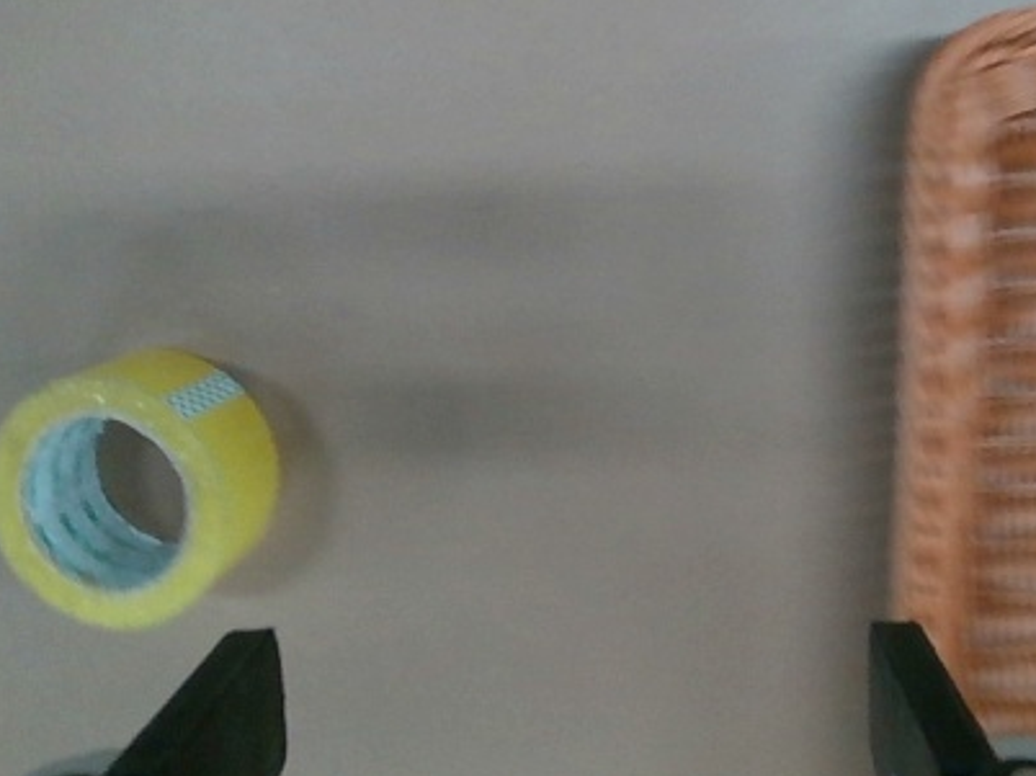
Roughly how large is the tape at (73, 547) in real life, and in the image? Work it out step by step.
Actual size ≈ 12.2 cm
Edges: (23, 581), (236, 382)
Size in the image = √((236 - 23)² + (581 - 382)²) = 291 px
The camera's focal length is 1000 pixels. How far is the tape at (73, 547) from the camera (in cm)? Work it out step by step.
Distance = focal length · actual size / size in the image = 1000 · 12.2 / 291 = 41.9 cm
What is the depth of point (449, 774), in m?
0.463
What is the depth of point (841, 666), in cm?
43.1
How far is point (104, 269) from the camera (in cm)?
44.3
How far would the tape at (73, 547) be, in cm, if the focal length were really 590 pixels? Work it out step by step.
Distance = focal length · actual size / size in the image = 590 · 12.2 / 291 = 24.7 cm
